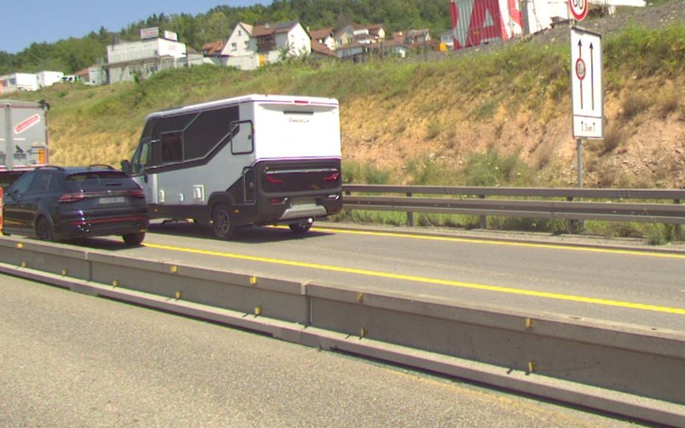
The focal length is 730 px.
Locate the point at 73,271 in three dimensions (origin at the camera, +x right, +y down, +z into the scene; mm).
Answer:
(-3224, 652, 9423)

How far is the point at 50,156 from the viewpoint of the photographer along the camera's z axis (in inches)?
1079

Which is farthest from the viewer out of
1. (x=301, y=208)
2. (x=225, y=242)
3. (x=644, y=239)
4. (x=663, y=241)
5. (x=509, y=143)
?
(x=509, y=143)

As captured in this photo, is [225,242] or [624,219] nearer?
[624,219]

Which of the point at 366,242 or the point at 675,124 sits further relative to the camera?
the point at 675,124

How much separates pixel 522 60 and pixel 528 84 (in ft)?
5.12

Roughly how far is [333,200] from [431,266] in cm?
405

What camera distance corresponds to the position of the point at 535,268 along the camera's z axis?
31.9 feet

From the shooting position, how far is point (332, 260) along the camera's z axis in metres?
11.3

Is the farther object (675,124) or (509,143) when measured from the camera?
(509,143)

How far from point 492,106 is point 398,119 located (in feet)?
14.1

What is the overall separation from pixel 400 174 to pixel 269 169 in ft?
31.1

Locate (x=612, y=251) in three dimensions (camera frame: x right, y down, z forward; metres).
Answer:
(4.22, 0.59, 11.00)

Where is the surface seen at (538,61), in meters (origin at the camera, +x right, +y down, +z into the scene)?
(6.46, -4.86, 23.07)

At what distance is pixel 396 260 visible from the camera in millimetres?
11005

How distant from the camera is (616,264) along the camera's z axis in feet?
31.8

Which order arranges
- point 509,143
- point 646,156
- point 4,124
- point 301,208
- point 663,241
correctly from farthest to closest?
point 4,124 → point 509,143 → point 646,156 → point 301,208 → point 663,241

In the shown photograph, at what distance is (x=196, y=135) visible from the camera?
49.7 ft

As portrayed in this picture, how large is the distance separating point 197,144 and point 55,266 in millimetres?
5675

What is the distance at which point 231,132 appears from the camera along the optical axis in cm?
1400

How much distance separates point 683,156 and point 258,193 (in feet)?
32.0

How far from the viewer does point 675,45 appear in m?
19.0

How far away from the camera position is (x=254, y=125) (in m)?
13.3
